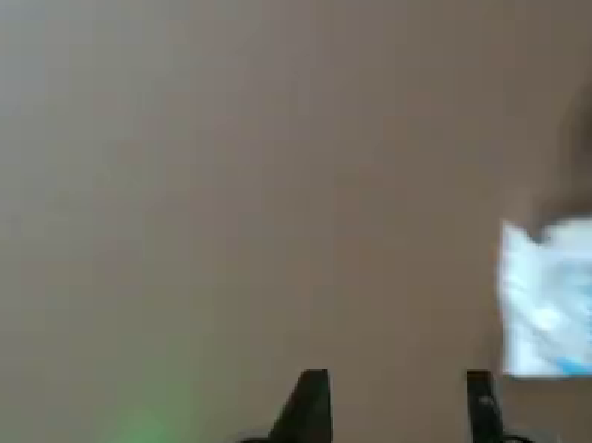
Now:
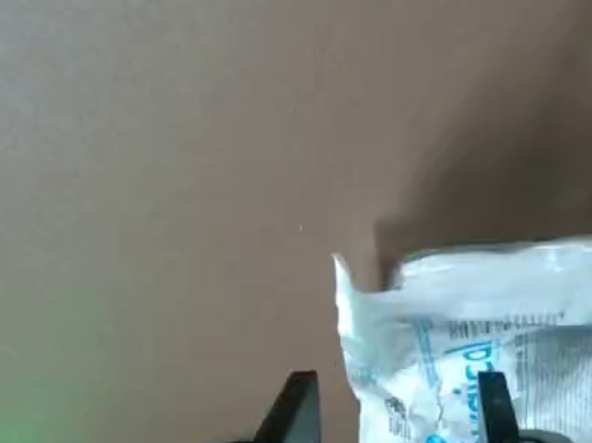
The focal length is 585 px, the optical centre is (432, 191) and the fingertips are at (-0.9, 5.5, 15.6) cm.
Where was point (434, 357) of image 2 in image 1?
[570, 297]
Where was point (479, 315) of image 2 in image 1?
out of view
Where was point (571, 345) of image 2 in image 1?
out of view
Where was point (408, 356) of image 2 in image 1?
[550, 291]
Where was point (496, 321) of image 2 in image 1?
out of view
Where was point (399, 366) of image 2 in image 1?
[543, 299]
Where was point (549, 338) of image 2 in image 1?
out of view
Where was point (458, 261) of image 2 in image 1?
[589, 225]
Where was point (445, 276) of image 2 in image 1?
[579, 236]
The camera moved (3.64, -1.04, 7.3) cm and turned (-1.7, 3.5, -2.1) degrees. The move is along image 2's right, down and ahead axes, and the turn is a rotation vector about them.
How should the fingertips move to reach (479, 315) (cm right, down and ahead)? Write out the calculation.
In image 1: out of view, so can't triangulate
Depth ≈ 15.1 cm
Right of the camera = (x - centre x) * depth / focal length = (479 - 432) * 15.1 / 585 = 1.2 cm
Down from the camera = (y - centre y) * depth / focal length = (315 - 191) * 15.1 / 585 = 3.2 cm
Offset = (right, down, depth) - fingertips = (1.2, 3.2, 15.1) - (-0.9, 5.5, 15.6) = (2.1, -2.3, -0.5) cm
Between the fingers? no
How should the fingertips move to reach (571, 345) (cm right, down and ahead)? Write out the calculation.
In image 1: out of view, so can't triangulate
Depth ≈ 15.7 cm
Right of the camera = (x - centre x) * depth / focal length = (571 - 432) * 15.7 / 585 = 3.7 cm
Down from the camera = (y - centre y) * depth / focal length = (345 - 191) * 15.7 / 585 = 4.1 cm
Offset = (right, down, depth) - fingertips = (3.7, 4.1, 15.7) - (-0.9, 5.5, 15.6) = (4.6, -1.4, 0.1) cm
Between the fingers? maybe
